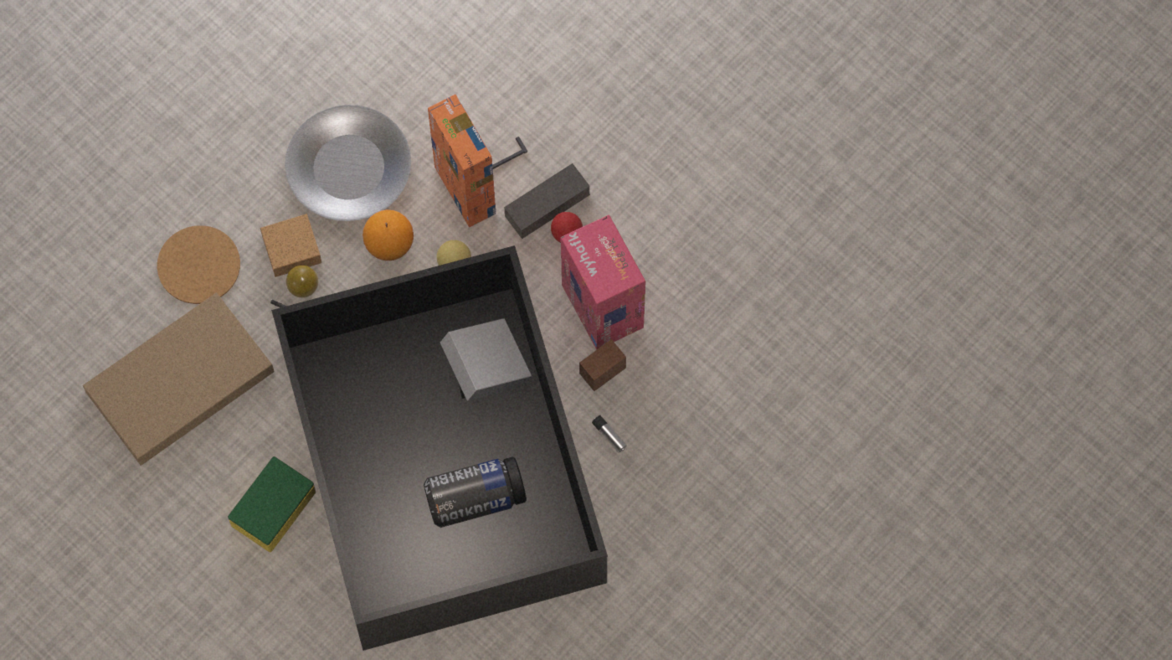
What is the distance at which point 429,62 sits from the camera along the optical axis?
4065 mm

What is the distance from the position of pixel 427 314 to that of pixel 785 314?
0.439m

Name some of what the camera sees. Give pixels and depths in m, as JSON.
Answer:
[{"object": "ball", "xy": [564, 224], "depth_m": 3.946}, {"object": "plate", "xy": [347, 162], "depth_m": 4.013}]

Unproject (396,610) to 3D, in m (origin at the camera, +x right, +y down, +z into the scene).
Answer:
(-0.218, 0.321, 3.696)

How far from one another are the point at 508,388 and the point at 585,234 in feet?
0.711

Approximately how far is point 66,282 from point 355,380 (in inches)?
15.01

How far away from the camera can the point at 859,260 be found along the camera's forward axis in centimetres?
397.1

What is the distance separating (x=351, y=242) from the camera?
13.061 ft

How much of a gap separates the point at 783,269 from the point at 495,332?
14.62 inches

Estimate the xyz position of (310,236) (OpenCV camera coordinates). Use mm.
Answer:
(-338, -115, 3953)

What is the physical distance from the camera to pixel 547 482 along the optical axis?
387.0 centimetres

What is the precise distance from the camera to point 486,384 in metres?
3.841

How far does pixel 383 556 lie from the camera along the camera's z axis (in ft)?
12.596

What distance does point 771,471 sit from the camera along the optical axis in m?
3.878

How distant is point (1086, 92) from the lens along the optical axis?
4.049 m
